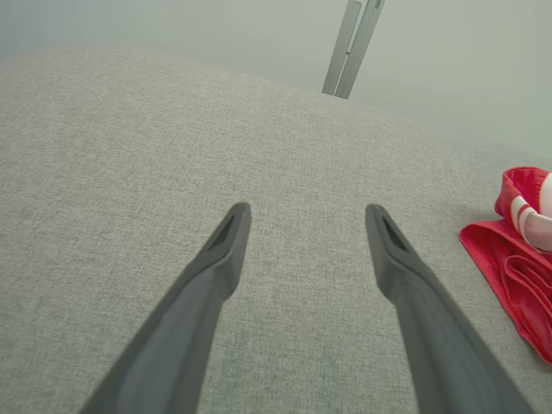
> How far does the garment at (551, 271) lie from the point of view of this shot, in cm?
Its depth is about 17.9 cm.
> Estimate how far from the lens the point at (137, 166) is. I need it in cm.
22.6 cm.
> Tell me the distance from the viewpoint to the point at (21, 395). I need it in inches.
5.1 in from the camera.
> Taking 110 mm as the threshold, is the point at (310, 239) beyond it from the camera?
Yes.
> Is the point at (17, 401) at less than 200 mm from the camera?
Yes.
